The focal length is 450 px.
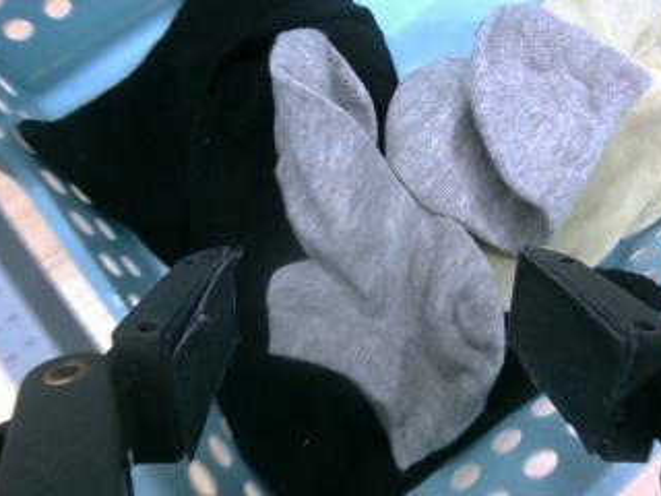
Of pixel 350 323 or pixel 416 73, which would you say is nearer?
pixel 350 323

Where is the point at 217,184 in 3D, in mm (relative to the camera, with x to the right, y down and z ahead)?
(-39, -22, 155)

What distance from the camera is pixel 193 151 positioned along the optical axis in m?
0.154

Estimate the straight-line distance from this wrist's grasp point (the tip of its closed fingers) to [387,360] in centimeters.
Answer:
3.5

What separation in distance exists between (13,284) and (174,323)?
4.1cm

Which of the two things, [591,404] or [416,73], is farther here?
[416,73]

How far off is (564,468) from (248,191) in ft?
0.400

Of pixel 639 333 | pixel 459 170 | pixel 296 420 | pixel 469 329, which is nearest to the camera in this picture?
pixel 639 333

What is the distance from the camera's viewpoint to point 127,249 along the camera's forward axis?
0.150 m

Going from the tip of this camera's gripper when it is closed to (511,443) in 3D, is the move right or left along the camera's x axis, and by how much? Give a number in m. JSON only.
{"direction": "right", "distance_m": 0.039}

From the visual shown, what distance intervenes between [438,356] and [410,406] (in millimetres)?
17

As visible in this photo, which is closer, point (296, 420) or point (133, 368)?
point (133, 368)

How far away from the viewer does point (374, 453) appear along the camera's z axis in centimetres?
13.2

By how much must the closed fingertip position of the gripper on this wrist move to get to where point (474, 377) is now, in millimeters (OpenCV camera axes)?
(31, 29, 13)

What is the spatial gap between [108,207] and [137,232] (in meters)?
0.013

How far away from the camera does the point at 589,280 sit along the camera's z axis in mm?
81

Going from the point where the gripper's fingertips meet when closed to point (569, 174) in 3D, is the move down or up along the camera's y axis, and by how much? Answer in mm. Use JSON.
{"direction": "up", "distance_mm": 32}

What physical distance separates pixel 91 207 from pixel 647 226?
20.6 cm

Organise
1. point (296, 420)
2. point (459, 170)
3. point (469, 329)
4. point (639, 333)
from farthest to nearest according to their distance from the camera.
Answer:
1. point (459, 170)
2. point (296, 420)
3. point (469, 329)
4. point (639, 333)

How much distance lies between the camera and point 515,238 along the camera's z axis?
0.519 ft

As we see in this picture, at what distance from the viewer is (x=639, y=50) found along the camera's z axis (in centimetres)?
18.9

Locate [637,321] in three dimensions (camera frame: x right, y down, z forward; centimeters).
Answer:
(4.6, 1.1, 6.7)

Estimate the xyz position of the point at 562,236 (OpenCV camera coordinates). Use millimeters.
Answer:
(86, -4, 165)

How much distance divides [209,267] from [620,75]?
154mm

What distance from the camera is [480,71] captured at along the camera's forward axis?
0.142 meters

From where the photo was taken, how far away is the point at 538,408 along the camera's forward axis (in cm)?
12.5

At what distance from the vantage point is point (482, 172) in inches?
6.13
